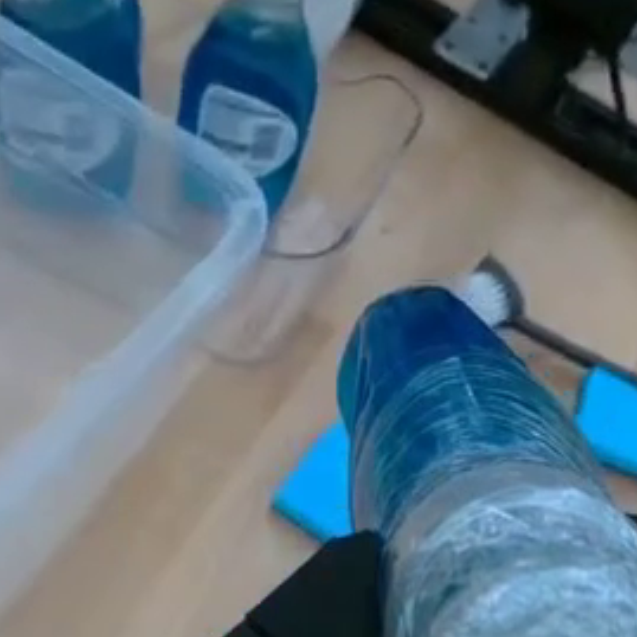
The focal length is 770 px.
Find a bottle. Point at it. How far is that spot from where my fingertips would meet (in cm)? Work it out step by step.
Where the fingertips would meet: at (489, 548), depth ~ 11.0 cm
Bottle: at (252, 65), depth ~ 38.8 cm
Forward = object depth - fingertip depth = 38.8 - 11.0 = 27.8 cm
Right of the fingertips ~ -9.5 cm
Down from the fingertips ~ -19.7 cm
Straight-line distance = sqrt(forward**2 + right**2 + down**2) = sqrt(27.8**2 + (-9.5)**2 + (-19.7)**2) = 35.4 cm
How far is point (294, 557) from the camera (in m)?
0.383
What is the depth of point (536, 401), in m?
0.111
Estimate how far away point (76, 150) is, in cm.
32.0
